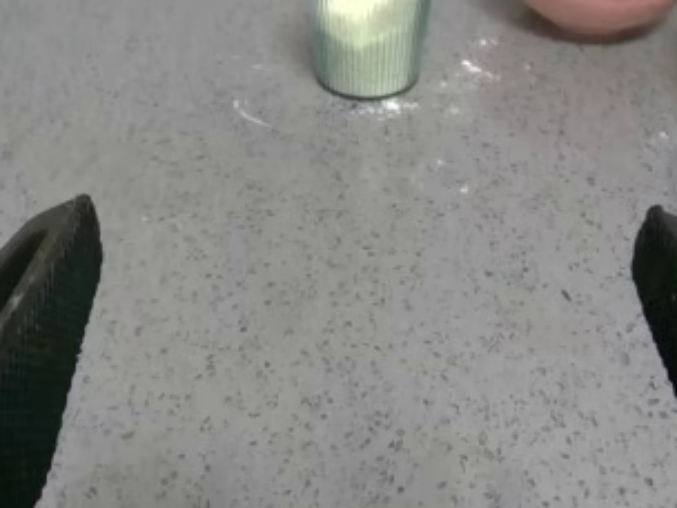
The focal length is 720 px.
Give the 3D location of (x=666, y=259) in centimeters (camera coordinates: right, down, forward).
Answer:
(5.1, 0.1, 11.5)

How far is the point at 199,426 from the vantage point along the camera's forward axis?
30.2cm

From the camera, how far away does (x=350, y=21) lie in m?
0.428

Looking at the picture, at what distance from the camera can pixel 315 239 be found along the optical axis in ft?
1.255

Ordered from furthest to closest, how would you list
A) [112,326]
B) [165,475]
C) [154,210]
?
[154,210]
[112,326]
[165,475]

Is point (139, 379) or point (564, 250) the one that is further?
point (564, 250)

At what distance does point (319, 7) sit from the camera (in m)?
0.435

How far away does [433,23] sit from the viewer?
543mm

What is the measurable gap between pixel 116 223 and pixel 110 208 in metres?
0.015

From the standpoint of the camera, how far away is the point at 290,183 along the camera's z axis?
1.361 ft

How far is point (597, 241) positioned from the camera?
1.246 ft

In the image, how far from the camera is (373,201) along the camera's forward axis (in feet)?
1.322

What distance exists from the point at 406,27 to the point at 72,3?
0.305 meters

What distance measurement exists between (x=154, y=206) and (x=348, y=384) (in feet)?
0.528

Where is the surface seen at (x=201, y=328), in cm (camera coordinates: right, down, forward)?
(-6.6, 3.6, 34.0)

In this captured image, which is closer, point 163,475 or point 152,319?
point 163,475

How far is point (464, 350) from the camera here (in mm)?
330

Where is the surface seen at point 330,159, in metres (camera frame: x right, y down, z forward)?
(-0.005, -0.056, 0.430)

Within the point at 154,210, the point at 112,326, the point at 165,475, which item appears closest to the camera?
the point at 165,475

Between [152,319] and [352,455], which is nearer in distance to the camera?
[352,455]

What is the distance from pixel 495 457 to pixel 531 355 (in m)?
0.056

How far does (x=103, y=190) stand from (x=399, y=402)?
216 mm

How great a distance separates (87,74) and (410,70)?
0.227 metres
